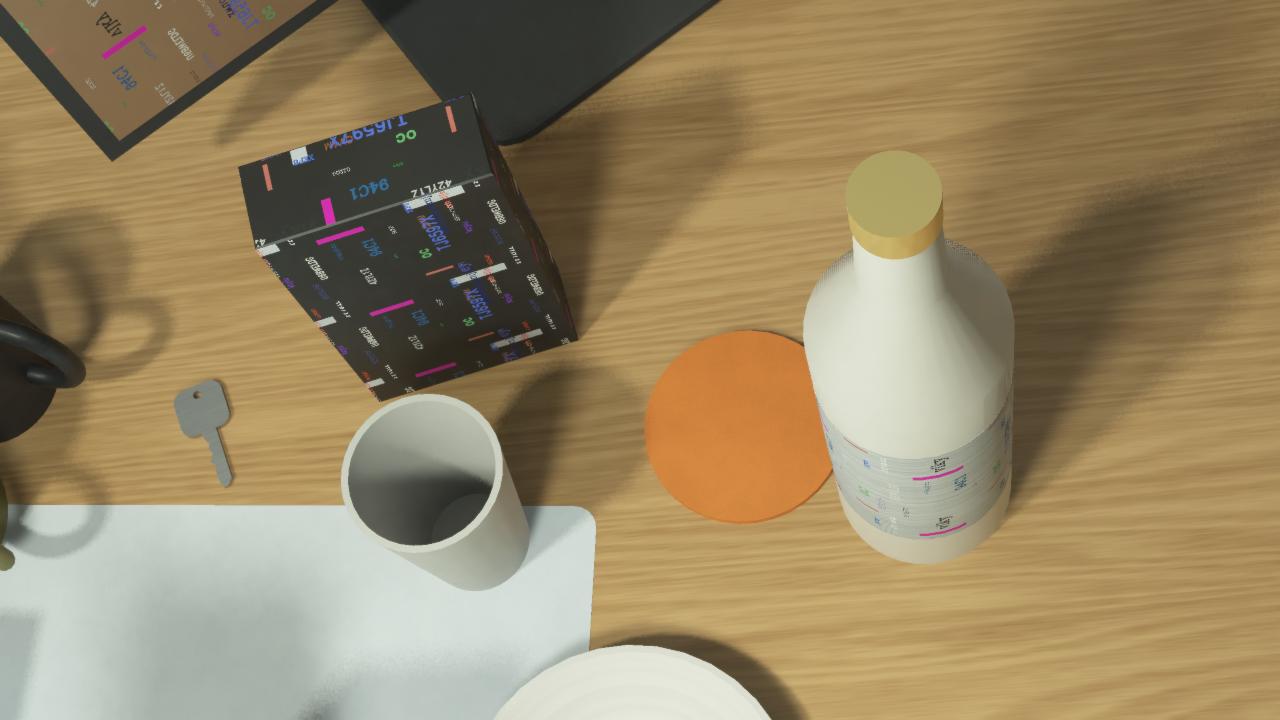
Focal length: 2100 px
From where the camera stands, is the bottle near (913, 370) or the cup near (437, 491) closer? bottle
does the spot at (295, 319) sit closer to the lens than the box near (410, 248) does no
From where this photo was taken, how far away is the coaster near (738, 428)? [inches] 37.4
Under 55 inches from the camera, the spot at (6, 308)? yes
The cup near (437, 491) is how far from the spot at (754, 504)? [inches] 5.6
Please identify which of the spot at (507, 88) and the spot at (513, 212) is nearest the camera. spot at (513, 212)
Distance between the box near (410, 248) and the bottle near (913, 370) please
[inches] 9.1
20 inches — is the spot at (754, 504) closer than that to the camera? no
